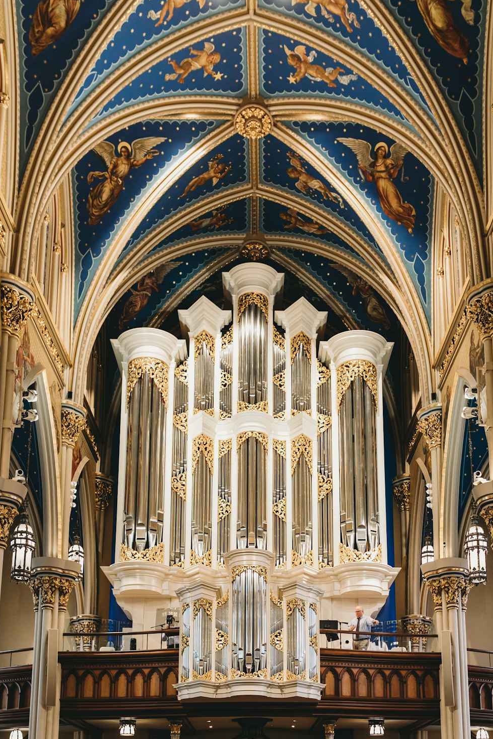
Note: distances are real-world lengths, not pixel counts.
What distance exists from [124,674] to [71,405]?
512 cm

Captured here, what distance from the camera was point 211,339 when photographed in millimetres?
25641

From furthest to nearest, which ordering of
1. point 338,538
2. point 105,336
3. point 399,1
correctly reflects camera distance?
point 105,336 → point 338,538 → point 399,1

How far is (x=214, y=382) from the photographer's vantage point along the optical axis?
25.0 m

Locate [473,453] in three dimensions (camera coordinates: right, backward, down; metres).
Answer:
(4.28, -21.54, 1.59)

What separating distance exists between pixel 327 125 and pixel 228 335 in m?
5.70

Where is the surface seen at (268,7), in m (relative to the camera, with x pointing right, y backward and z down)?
(0.37, -19.78, -6.29)

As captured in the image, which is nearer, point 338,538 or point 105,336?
point 338,538

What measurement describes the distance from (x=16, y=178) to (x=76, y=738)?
37.0ft

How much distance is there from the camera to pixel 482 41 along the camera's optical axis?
694 inches

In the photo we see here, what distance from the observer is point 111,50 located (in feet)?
62.1

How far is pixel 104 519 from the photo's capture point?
26491mm

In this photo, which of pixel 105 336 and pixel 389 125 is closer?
pixel 389 125

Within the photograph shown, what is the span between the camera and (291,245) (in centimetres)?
2637

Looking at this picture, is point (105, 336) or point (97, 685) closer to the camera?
point (97, 685)

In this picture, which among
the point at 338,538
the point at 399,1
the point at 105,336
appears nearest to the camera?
the point at 399,1

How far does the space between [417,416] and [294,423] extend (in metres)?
2.72

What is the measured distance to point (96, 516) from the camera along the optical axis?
26179 millimetres

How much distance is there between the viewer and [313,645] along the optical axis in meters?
19.2

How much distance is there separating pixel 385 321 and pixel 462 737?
11.0 meters

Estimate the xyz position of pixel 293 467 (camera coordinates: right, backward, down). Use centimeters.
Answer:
(99, -2392, 206)

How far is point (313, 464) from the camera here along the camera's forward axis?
78.6ft

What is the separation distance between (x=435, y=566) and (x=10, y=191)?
32.6ft
